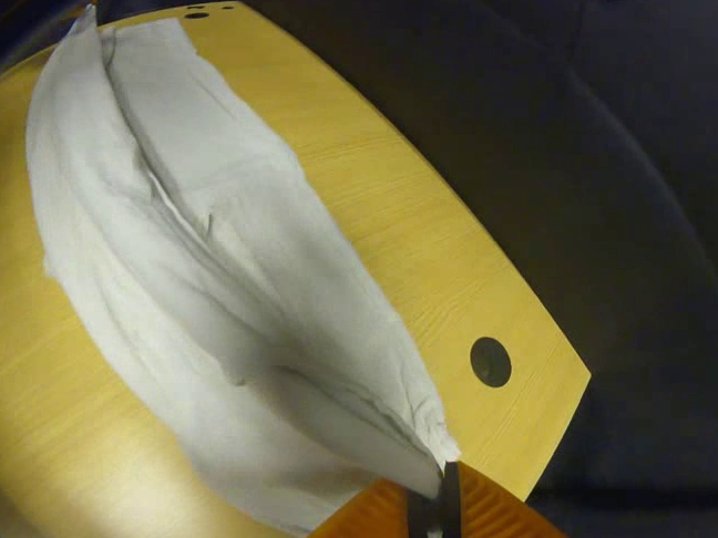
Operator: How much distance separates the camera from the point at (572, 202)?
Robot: Maybe 318 mm.
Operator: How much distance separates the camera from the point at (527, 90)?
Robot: Maybe 287 mm.
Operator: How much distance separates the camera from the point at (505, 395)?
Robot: Maybe 312 mm.
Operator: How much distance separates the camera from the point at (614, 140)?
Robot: Maybe 249 mm.
